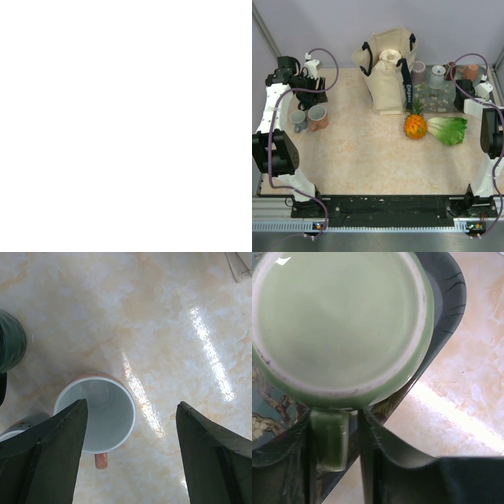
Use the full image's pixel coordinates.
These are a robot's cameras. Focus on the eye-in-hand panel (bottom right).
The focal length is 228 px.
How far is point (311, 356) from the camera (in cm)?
11.1
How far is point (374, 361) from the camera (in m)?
0.109
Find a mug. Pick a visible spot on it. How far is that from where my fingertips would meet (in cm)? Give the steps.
Where the fingertips would meet: pixel (338, 410), depth ≈ 14.9 cm
Mug: pixel (337, 320), depth ≈ 11.2 cm
Forward = object depth - fingertip depth = 11.2 - 14.9 = -3.7 cm
Right of the fingertips ≈ 0.0 cm
Down from the fingertips ≈ -4.9 cm
Straight-line distance = √(forward² + right² + down²) = √((-3.7)² + 0.0² + (-4.9)²) = 6.1 cm
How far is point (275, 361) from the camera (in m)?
0.111
